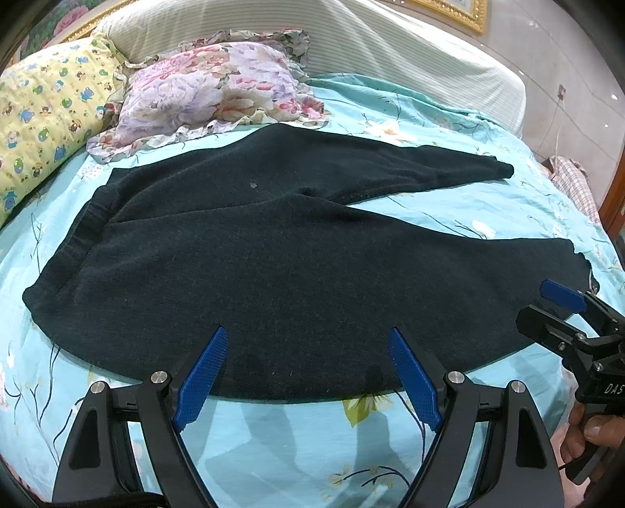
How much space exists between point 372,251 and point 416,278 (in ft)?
0.141

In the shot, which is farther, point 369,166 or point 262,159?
point 369,166

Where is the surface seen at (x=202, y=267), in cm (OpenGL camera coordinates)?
(-7.6, -0.4, -16.3)

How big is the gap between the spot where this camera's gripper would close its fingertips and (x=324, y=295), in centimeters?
3.4

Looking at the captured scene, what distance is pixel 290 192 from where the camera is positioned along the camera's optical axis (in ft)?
0.730

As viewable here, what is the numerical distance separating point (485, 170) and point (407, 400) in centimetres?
39.6

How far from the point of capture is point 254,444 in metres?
0.098

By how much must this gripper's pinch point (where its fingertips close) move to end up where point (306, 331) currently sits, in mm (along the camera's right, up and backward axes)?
(0, -7, -11)

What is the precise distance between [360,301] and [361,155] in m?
0.236

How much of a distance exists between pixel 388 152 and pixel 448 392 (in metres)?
0.355

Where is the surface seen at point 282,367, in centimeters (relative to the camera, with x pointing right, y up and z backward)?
(-1.4, -5.9, -12.6)

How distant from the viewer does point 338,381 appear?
0.409 feet

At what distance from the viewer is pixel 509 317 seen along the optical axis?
0.504ft

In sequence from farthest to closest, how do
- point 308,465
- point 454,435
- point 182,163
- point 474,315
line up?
point 182,163
point 474,315
point 308,465
point 454,435

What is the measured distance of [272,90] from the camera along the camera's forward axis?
0.357 meters

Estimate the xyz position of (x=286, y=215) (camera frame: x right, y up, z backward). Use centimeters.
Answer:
(-1.7, 4.0, -20.1)

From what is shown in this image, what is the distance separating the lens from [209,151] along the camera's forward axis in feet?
0.848

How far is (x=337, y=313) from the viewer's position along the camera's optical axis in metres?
0.151

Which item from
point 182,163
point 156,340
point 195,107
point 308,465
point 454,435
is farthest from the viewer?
point 195,107

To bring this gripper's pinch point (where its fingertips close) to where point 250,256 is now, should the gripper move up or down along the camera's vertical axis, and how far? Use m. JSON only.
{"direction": "up", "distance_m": 0.039}

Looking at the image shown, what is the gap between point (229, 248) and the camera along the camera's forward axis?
0.176m

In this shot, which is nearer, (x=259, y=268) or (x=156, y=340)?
(x=156, y=340)

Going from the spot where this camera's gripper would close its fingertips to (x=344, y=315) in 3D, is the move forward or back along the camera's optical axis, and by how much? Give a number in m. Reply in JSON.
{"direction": "forward", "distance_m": 0.021}

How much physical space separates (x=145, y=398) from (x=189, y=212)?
0.176 metres

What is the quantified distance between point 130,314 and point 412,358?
0.563ft

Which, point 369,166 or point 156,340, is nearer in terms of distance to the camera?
point 156,340

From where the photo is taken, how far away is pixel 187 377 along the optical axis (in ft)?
0.230
